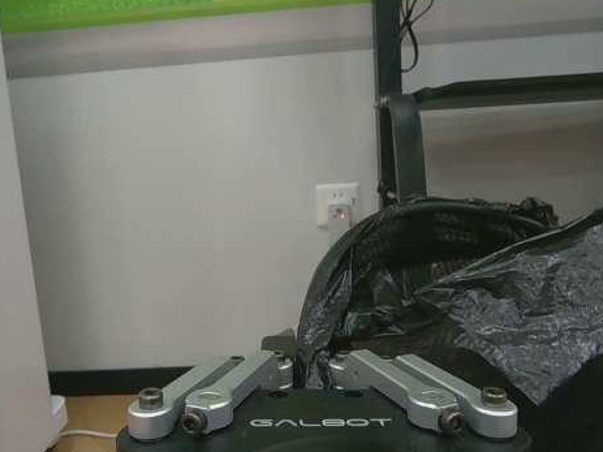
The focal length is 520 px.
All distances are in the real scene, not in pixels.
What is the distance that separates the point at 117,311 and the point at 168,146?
0.373 meters

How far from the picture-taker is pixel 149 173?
3.407 feet

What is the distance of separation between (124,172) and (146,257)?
182mm

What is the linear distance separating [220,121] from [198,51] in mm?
142

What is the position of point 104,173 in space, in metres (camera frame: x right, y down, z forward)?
(-0.406, -0.107, 1.038)

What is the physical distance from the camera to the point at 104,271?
1072 millimetres

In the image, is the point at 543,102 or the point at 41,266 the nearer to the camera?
the point at 543,102

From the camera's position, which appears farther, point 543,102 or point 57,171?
point 57,171

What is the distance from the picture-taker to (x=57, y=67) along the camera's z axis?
1.003 meters

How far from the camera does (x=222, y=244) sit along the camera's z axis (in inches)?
41.79

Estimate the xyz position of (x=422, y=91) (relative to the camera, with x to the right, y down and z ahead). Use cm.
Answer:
(17.5, -19.6, 75.8)

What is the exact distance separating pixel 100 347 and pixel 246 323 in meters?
0.326

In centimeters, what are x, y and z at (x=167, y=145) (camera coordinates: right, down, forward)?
(-27.3, -16.3, 102.9)

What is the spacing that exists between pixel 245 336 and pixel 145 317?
21.9 cm

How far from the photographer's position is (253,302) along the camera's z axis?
3.545ft

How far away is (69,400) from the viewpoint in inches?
42.61

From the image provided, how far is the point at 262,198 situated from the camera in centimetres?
104.6

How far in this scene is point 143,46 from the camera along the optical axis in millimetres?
997

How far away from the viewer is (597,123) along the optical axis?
3.347 feet

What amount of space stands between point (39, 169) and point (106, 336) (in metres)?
0.381
